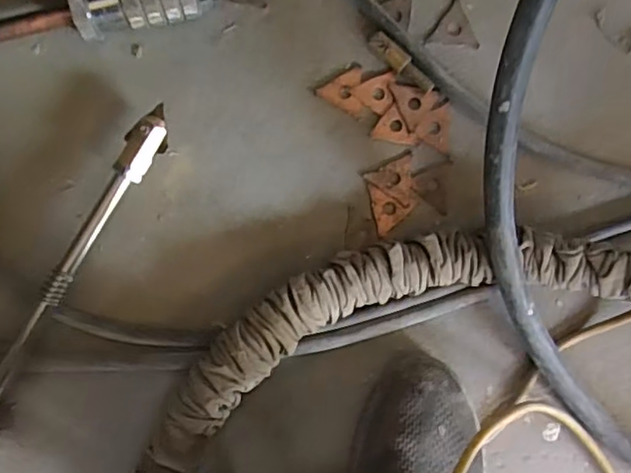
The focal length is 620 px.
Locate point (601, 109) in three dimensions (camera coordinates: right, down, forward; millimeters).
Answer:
(233, -103, 500)

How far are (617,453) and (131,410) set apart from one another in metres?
0.385

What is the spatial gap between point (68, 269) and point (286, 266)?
15.9cm

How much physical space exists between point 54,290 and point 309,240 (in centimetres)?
18.9

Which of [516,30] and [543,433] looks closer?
[516,30]

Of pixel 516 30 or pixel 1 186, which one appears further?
pixel 1 186

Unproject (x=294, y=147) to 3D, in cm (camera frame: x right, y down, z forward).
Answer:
(-1.6, -7.0, 48.1)

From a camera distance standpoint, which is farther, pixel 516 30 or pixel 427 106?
pixel 427 106

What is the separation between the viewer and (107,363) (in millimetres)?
467

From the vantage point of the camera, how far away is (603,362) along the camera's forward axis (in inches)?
19.85

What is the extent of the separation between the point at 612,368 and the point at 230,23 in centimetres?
41.3

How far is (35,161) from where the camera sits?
1.523ft

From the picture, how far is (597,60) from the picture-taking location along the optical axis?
1.635 ft

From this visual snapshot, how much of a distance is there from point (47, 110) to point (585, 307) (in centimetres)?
44.8

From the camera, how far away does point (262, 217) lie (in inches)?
18.91

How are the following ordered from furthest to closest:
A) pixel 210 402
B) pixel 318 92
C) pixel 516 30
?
1. pixel 318 92
2. pixel 210 402
3. pixel 516 30

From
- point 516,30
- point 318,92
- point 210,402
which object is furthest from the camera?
point 318,92

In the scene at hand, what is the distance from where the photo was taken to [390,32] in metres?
0.471

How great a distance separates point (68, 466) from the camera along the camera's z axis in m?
0.477

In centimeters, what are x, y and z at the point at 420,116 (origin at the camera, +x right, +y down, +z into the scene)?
(8.2, -9.5, 48.5)

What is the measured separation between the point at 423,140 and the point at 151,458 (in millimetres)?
315

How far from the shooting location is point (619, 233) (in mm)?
504

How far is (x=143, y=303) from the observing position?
18.45 inches
